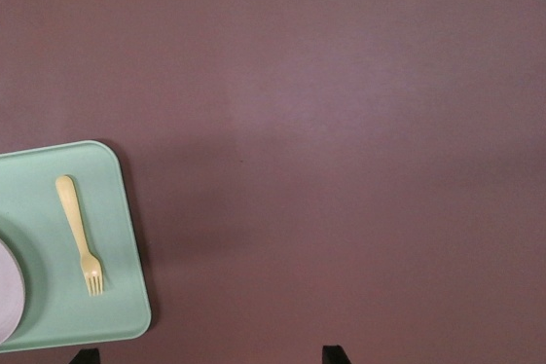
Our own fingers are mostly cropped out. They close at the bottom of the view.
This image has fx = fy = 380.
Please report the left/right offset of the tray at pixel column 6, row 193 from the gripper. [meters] Left: 0.279 m
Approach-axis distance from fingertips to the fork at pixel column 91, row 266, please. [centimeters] 32.5 cm
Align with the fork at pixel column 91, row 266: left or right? Left
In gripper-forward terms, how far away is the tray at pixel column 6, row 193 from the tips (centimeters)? 32.2 cm
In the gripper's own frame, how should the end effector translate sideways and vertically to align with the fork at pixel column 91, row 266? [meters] Left: 0.177 m; down: 0.045 m
